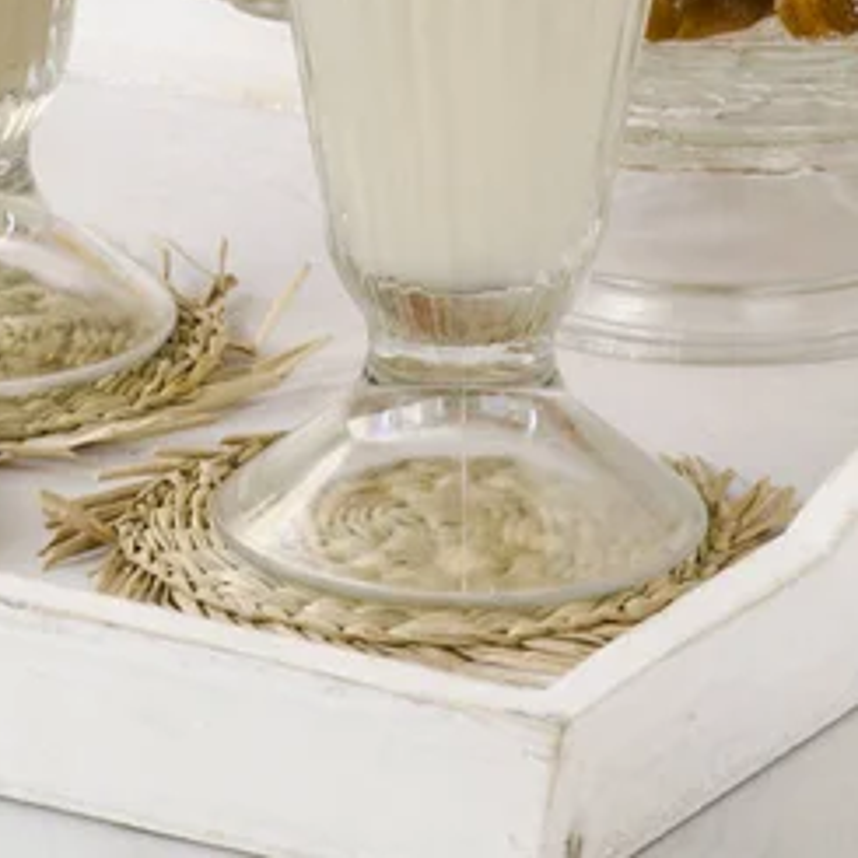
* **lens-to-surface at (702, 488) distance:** 86.3cm
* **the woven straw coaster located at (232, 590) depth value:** 82.9cm
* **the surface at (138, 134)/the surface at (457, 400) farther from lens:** the surface at (138, 134)
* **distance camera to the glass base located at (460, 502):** 84.1cm
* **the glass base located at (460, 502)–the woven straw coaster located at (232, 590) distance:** 3.9cm
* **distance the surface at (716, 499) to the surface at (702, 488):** 0.5cm
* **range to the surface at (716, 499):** 85.9cm
